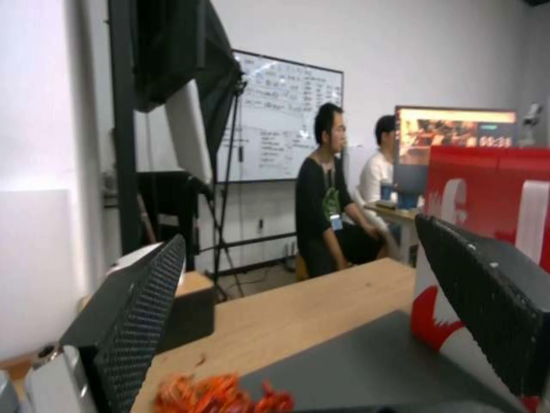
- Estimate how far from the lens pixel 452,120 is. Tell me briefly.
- About 1.45 m.
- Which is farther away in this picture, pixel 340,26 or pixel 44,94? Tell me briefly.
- Looks like pixel 340,26.
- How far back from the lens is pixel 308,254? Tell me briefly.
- Maybe 1.98 m.
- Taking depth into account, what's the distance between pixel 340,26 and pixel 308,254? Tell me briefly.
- Estimated: 2.12 m.
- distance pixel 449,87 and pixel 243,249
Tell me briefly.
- My estimate is 3.51 m.
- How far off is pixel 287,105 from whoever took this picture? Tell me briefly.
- Looks like 2.73 m.
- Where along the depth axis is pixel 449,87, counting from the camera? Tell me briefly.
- Maybe 4.04 m.
